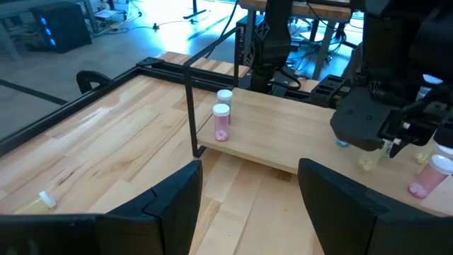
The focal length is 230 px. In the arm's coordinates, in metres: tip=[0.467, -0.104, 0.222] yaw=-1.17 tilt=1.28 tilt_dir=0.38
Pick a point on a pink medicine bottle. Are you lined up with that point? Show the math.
Pink medicine bottle: at (221, 109)
Going straight down, the gripper lands: below the image
Gap right in the image ≈ -0.016 m
Gap up in the image ≈ 0.229 m
Image right, in the arm's axes = (cos(yaw), sin(yaw)) = (cos(-1.17), sin(-1.17)) = (0.390, -0.921)
Image up, in the arm's axes = (-sin(yaw), cos(yaw)) = (0.921, 0.390)
Move = gap right × image right + gap up × image up = -0.016 × (0.390, -0.921) + 0.229 × (0.921, 0.390) = (0.205, 0.104) m
Goal = tip + move = (0.467, -0.104) + (0.205, 0.104) = (0.672, 0.000) m
Distance to move = √(0.205² + 0.104²) = 0.230 m
Lined up (within 0.02 m)? 0.230 ≥ 0.02, so no
